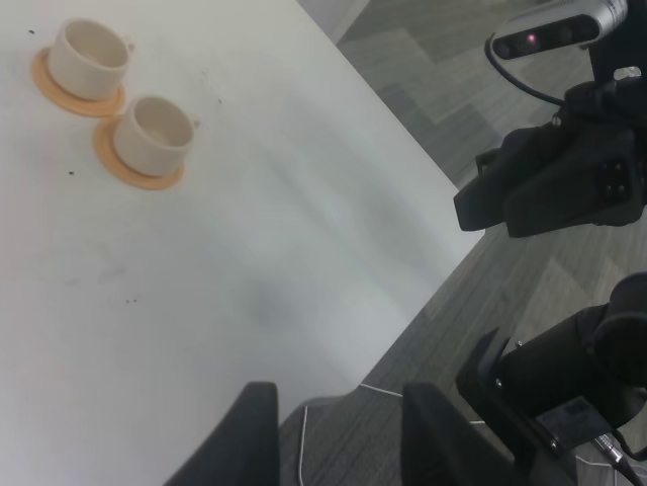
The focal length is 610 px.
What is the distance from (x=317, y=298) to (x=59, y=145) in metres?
0.203

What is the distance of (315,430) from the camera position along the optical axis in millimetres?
1180

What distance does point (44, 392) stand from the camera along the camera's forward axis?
316mm

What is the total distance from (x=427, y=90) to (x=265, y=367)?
209.6 centimetres

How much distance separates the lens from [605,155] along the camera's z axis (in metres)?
0.280

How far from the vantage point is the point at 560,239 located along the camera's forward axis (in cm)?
223.9

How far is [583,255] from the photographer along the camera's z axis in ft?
7.469

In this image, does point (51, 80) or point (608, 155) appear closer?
point (608, 155)

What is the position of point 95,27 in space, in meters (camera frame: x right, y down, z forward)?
(-0.153, -0.144, 0.421)

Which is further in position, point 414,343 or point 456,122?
point 456,122

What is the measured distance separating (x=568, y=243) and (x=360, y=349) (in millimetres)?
2002

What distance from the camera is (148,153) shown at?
40.6 cm

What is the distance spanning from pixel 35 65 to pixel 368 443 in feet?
3.324

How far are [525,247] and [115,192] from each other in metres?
1.857

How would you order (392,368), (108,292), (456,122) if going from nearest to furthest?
(108,292) < (392,368) < (456,122)

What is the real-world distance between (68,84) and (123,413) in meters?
0.220

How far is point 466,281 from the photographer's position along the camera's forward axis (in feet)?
5.850

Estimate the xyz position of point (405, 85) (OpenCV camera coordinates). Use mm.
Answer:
(310, -571, 2270)

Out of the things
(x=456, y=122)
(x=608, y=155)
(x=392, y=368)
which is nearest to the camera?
(x=608, y=155)

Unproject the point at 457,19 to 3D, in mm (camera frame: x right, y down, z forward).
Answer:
(622, -1011, 2840)

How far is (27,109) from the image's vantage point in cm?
39.2

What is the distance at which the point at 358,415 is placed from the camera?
125.5 cm

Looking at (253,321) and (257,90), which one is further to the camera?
(257,90)
